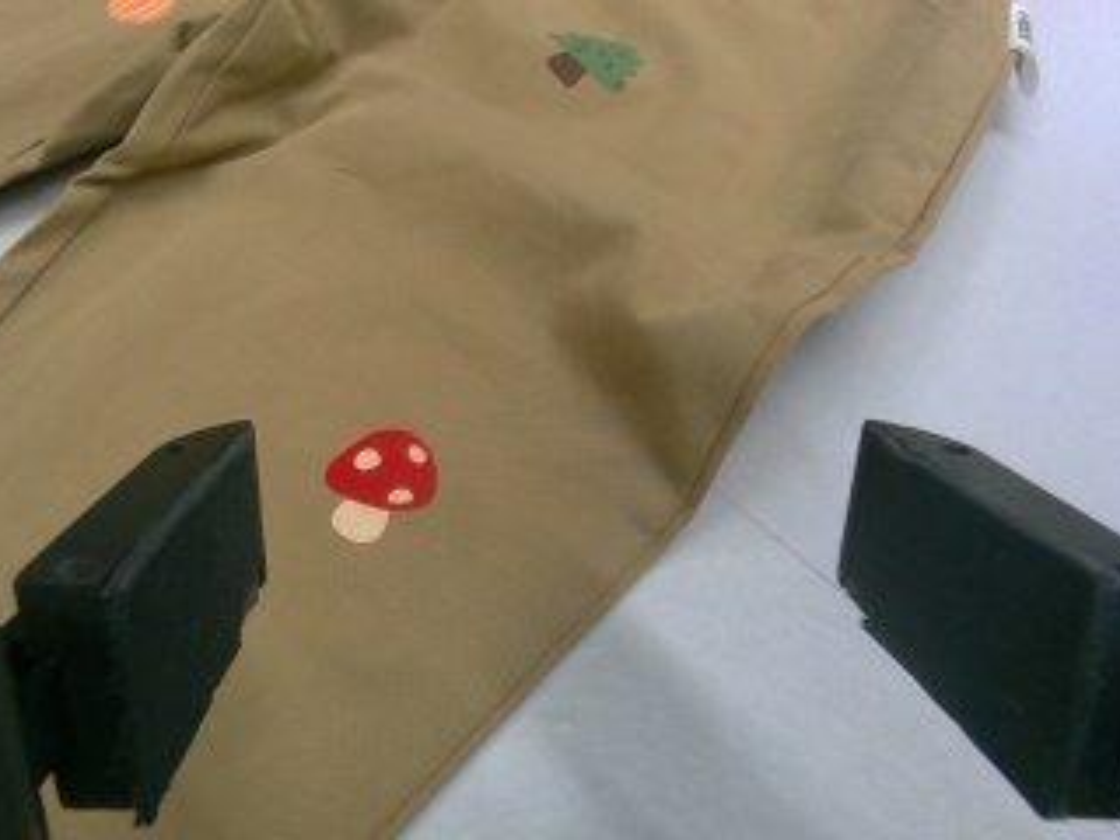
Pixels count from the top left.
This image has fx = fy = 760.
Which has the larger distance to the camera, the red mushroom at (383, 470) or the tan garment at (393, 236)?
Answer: tan garment
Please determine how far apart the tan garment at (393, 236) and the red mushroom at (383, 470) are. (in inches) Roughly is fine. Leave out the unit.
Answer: 3
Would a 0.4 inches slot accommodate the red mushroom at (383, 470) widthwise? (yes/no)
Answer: no
